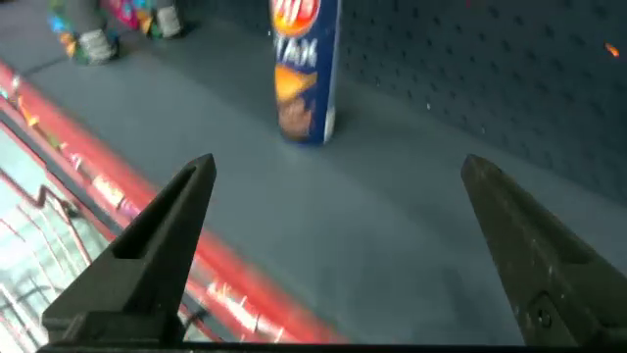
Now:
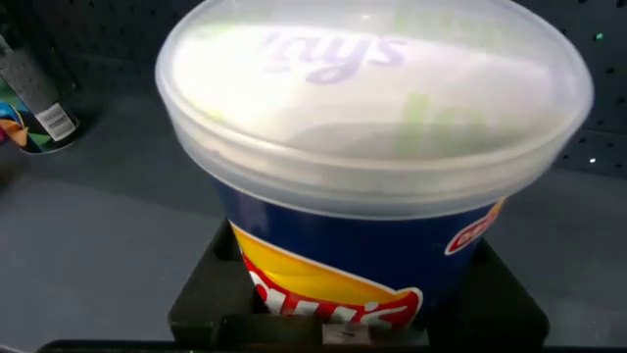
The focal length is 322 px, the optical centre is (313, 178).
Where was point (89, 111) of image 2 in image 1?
[193, 22]
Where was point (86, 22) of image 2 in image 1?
out of view
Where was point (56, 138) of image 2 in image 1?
[167, 32]
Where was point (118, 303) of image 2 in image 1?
[163, 134]
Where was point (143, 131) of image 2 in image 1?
[222, 44]
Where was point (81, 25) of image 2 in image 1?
out of view
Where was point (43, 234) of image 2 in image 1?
[139, 87]
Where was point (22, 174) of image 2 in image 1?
[141, 50]
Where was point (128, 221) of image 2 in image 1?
[188, 94]
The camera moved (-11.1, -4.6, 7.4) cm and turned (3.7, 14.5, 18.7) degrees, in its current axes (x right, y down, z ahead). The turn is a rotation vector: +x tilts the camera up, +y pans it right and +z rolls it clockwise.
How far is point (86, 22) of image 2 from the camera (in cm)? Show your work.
In image 1: out of view, so can't triangulate
Estimated depth ≈ 34.3 cm
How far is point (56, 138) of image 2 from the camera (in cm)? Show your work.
In image 1: (167, 32)
Lens distortion: small
Corrected for the turn = (167, 32) rotated by (-3.7, -14.5, -18.7) degrees = (14, 109)
Disparity in x = 14 − 56 = -42 px
Pixels from centre = 14 − 313 = -299 px
Depth = (focal length × move right − pixels from centre × move ahead) ÷ disparity = (322 × (-11.1) − (-299) × 7.4) ÷ (-42) = (-3574.2 − (-2212.6)) ÷ (-42) = -1361.6 ÷ (-42) = 32.4 cm
